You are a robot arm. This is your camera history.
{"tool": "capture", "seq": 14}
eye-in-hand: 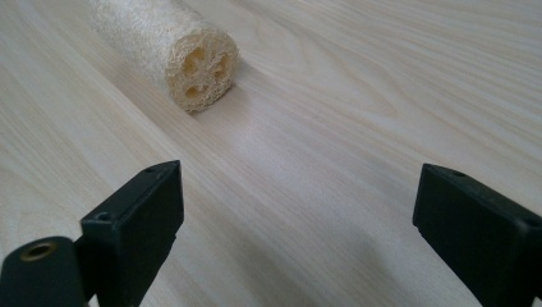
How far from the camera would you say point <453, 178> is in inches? 3.0
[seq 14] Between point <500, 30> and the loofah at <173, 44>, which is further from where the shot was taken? point <500, 30>
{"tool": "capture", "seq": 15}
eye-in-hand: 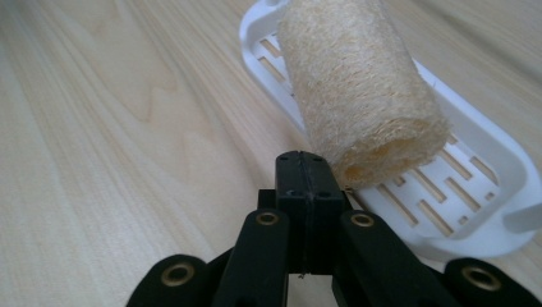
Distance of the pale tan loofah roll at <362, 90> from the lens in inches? 3.6
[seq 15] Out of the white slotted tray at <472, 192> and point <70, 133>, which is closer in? white slotted tray at <472, 192>
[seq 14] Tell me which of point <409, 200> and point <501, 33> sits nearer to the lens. point <409, 200>
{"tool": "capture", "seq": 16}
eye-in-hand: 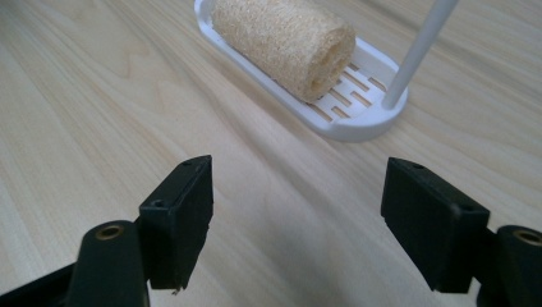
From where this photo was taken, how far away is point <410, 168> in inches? 3.4
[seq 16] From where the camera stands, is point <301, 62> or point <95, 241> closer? point <95, 241>
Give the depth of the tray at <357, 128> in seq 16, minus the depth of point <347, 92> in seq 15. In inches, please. 2.2
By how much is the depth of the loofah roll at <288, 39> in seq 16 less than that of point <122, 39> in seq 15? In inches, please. 1.0
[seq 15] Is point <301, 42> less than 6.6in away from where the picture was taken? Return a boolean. true
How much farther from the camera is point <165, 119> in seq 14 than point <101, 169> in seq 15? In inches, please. 1.1
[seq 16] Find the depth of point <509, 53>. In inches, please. 7.8
